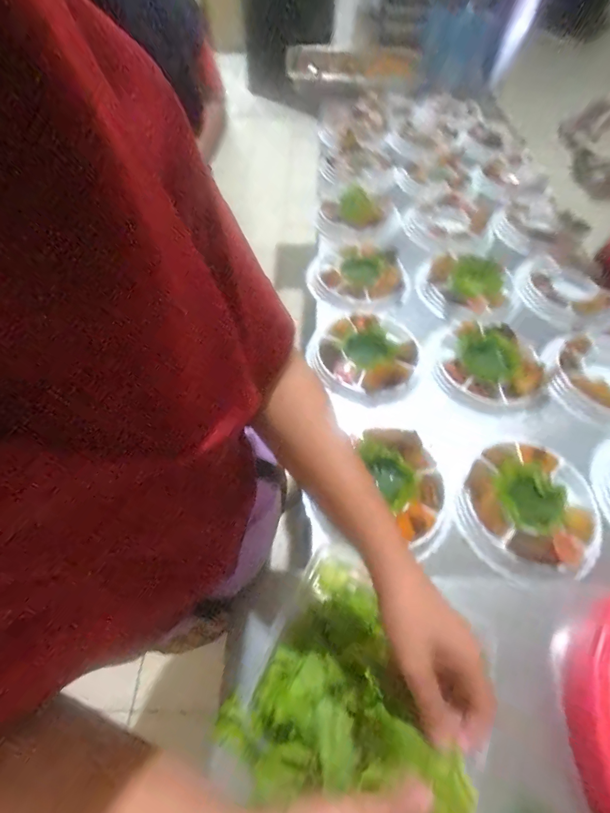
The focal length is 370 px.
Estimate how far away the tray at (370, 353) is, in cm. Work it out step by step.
Opposite edges: (306, 356), (419, 356)
Physical size ~ 21.8 cm
Size in the image = 419 - 306 = 113 px
Distance from the camera = focal length * physical size / size in the image = 370 * 21.8 / 113 = 71.4 cm
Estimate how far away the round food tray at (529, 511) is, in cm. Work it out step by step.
Opposite edges: (454, 515), (600, 516)
Physical size ~ 21.7 cm
Size in the image = sqrt((600 - 454)**2 + (516 - 515)**2) = 146 px
Distance from the camera = focal length * physical size / size in the image = 370 * 21.7 / 146 = 55.0 cm
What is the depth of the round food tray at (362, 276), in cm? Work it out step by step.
Opposite edges: (307, 274), (406, 279)
Physical size ~ 22.8 cm
Size in the image = sqrt((406 - 307)**2 + (279 - 274)**2) = 99 px
Distance from the camera = focal length * physical size / size in the image = 370 * 22.8 / 99 = 85.2 cm
